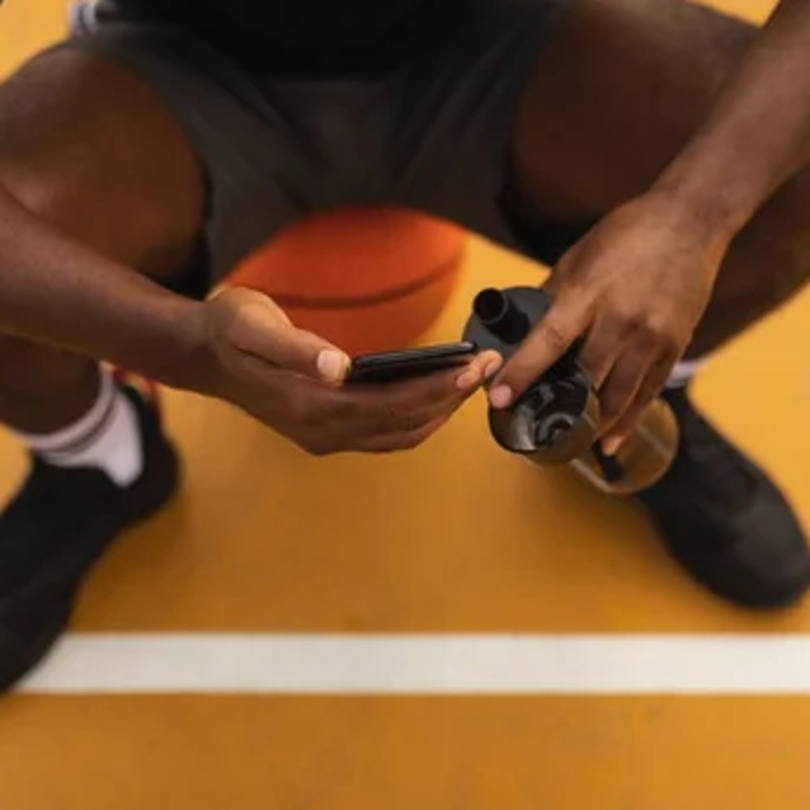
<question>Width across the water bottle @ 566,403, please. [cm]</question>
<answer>7.4 cm</answer>
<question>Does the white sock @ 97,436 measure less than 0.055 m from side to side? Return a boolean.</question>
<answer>false</answer>
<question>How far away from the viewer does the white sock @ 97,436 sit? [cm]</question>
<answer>183.4 cm</answer>
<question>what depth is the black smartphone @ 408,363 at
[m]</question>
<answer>1.376 m</answer>
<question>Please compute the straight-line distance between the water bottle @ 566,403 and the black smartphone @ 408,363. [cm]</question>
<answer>12.8 cm</answer>
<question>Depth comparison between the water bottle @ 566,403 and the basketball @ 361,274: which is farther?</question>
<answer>the basketball</answer>
